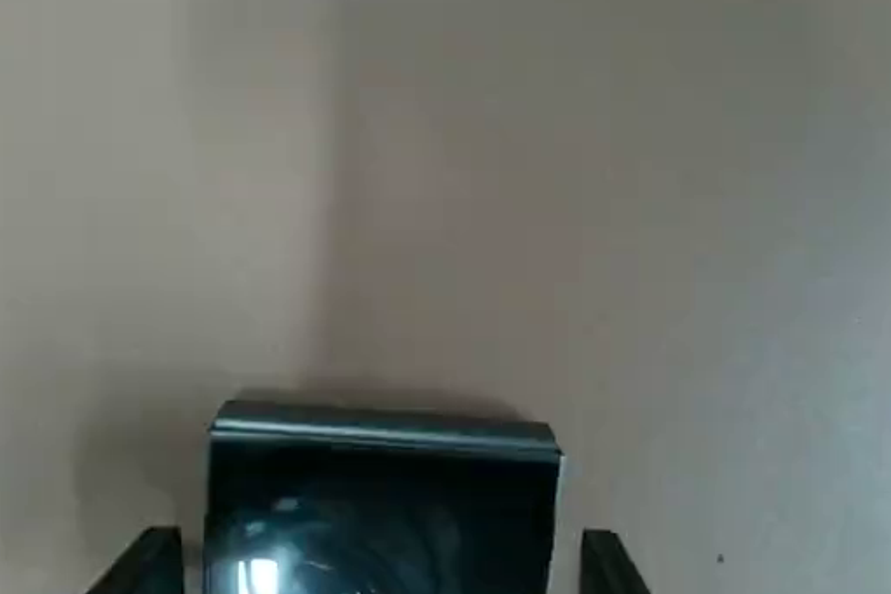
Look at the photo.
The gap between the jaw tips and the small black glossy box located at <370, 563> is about 2.4 cm.
